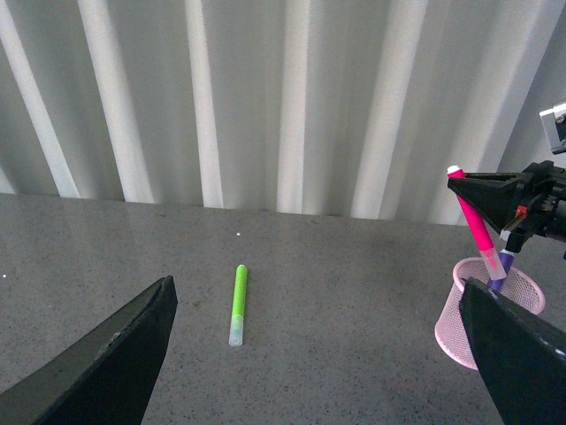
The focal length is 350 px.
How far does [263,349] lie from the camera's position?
41.0 cm

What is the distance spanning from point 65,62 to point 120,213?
26.7 cm

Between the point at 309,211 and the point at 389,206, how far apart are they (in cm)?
15.3

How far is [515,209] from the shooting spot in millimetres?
311

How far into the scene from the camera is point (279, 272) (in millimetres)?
532

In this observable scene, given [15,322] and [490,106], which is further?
[490,106]

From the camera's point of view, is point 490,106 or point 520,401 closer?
point 520,401

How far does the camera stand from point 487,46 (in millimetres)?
529

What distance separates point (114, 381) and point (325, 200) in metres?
0.629

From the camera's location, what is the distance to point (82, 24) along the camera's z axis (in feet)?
1.711

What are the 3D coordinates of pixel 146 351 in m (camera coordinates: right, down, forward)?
(-0.032, 0.031, 0.082)

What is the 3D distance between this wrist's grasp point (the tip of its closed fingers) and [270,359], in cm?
33.0

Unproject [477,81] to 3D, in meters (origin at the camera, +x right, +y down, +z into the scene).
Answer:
(0.311, -0.217, 0.560)

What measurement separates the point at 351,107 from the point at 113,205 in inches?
18.87

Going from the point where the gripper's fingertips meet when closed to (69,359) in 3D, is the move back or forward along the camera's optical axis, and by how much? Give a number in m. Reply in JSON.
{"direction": "back", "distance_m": 0.036}

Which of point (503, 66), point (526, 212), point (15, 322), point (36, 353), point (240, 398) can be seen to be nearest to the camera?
point (526, 212)

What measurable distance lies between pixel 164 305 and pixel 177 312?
39.0 centimetres

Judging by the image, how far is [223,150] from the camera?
24.22 inches

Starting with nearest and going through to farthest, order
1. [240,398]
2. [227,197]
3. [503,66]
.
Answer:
1. [240,398]
2. [503,66]
3. [227,197]

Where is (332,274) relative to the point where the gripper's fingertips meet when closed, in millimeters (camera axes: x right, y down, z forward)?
(66, 65, 432)

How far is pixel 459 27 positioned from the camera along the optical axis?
524mm

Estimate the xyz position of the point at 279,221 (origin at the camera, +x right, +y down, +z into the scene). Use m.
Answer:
(-0.007, 0.008, 0.661)

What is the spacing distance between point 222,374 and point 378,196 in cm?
42.2

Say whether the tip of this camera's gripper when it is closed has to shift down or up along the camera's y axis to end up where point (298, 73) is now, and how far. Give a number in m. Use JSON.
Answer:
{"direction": "up", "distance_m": 0.242}

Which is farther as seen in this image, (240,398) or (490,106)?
(490,106)

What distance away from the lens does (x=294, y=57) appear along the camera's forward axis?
0.531 metres

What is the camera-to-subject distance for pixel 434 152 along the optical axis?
2.127 ft
